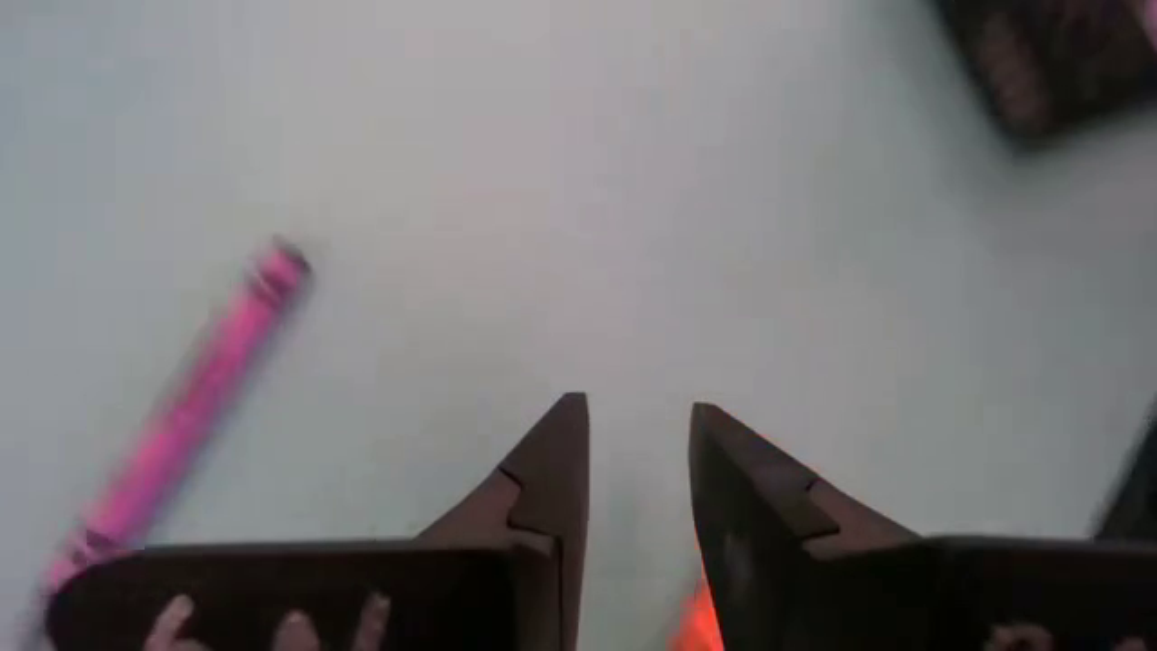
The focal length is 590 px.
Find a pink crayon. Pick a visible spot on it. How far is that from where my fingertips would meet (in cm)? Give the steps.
Where the fingertips would meet: pixel (644, 427), depth ~ 10.9 cm
Pink crayon: pixel (118, 518), depth ~ 12.1 cm
Ahead = object depth - fingertip depth = 12.1 - 10.9 = 1.2 cm
Right of the fingertips ~ -10.9 cm
Down from the fingertips ~ 2.2 cm
Total distance = sqrt(ahead**2 + right**2 + down**2) = sqrt(1.2**2 + (-10.9)**2 + 2.2**2) = 11.2 cm
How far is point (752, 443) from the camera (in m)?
0.084
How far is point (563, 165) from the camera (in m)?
0.157
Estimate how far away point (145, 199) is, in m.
0.132
